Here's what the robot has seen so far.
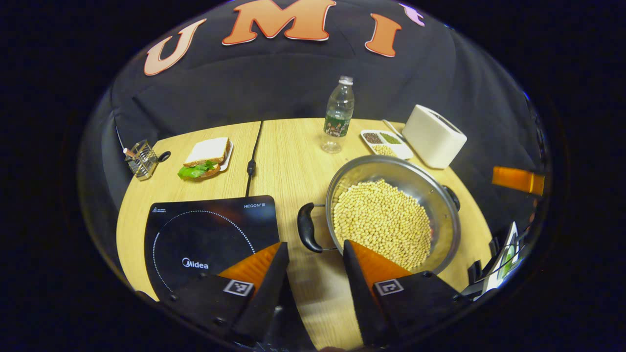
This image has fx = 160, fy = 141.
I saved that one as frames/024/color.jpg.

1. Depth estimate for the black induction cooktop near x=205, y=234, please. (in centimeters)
~16.5 centimeters
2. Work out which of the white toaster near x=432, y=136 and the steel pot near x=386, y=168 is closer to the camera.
the steel pot
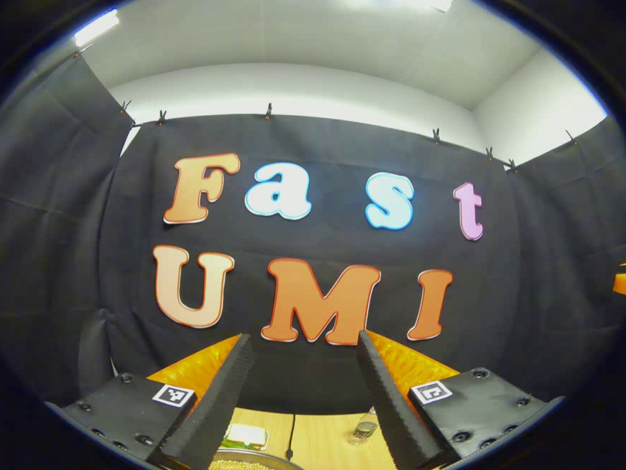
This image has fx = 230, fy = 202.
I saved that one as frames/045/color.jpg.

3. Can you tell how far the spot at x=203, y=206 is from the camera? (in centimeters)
~67.4 centimeters
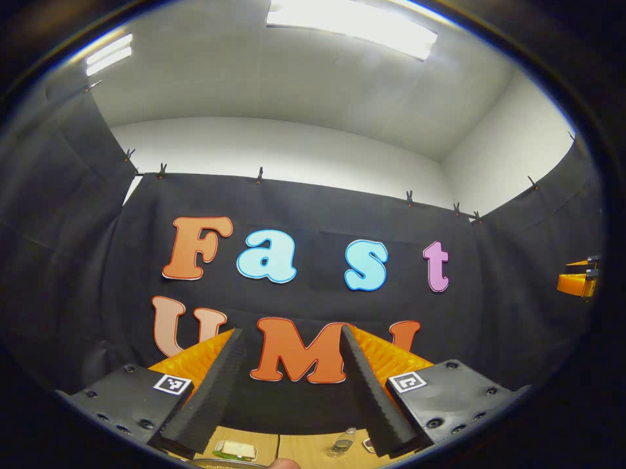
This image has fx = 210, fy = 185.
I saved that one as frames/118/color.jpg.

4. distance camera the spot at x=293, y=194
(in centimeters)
~85.8 centimeters
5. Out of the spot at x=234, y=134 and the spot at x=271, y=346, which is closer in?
the spot at x=271, y=346
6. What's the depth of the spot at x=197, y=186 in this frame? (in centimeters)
~83.0 centimeters
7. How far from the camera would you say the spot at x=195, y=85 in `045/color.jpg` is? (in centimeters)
~115.4 centimeters
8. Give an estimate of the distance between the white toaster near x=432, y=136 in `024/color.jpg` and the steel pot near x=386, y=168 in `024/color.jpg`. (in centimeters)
~24.0 centimeters
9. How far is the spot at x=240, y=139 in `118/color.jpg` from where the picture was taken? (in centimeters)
~163.0 centimeters
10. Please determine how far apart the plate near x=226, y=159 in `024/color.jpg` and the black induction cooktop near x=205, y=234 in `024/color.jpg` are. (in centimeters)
~22.5 centimeters
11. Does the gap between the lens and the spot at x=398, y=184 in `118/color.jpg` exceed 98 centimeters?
yes
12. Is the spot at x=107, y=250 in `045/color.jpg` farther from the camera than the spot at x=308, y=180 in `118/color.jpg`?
no
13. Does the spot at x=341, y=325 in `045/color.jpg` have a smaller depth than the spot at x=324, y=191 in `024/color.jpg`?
no
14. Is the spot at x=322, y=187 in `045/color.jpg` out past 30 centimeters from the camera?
yes
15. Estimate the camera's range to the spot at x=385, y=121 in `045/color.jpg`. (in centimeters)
~122.2 centimeters
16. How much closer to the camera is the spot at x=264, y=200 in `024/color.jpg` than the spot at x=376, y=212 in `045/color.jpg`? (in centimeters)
44.4 centimeters
